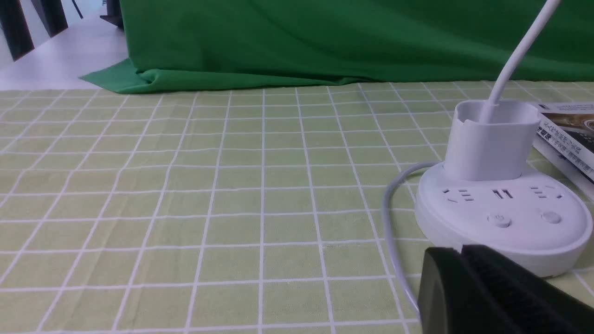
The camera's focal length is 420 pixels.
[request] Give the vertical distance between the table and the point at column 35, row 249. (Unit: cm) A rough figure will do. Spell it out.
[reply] zero centimetres
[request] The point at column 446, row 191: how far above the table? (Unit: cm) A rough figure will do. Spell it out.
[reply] three centimetres
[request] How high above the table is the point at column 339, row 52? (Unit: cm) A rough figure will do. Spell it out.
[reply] five centimetres
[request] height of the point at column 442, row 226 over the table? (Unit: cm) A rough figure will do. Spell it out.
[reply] two centimetres
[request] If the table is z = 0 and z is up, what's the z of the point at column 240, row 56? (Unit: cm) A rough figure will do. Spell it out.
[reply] four centimetres
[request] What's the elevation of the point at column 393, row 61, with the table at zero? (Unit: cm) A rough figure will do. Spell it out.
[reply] three centimetres
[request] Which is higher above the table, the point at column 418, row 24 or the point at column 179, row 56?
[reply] the point at column 418, row 24
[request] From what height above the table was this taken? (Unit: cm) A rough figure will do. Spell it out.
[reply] twenty-three centimetres
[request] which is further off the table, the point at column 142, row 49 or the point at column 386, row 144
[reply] the point at column 142, row 49
